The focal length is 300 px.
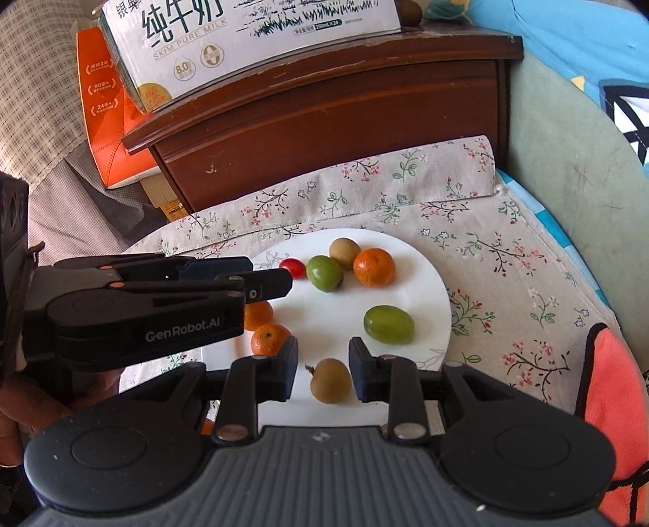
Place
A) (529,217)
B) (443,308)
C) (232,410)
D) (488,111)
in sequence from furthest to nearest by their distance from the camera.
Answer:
1. (488,111)
2. (529,217)
3. (443,308)
4. (232,410)

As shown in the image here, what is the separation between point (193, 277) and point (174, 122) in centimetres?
21.2

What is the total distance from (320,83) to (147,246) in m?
0.319

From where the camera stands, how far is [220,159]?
0.338 meters

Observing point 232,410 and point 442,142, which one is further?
point 442,142

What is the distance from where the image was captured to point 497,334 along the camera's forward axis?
0.642 ft

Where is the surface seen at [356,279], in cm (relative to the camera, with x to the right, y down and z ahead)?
(3.0, 0.5, 25.9)

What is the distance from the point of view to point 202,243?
36.7cm

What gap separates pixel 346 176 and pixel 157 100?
27.2cm

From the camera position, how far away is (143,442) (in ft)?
0.153

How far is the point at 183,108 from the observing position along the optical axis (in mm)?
270

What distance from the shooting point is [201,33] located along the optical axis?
9.94 inches

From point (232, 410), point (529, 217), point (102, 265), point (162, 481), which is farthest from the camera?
point (529, 217)

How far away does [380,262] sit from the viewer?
23.3 centimetres

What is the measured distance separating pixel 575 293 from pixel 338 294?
8.44 inches

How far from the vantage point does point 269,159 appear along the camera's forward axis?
0.339 metres

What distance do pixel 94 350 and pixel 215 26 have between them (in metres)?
0.361

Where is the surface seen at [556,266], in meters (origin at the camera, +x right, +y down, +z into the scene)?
(0.217, -0.007, 0.216)

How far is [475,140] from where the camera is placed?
0.960 ft

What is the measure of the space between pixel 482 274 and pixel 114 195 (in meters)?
0.591

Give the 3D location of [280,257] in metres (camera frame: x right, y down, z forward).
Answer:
(-0.039, -0.016, 0.295)

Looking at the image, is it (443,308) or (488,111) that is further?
(488,111)

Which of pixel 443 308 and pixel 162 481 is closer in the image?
pixel 162 481
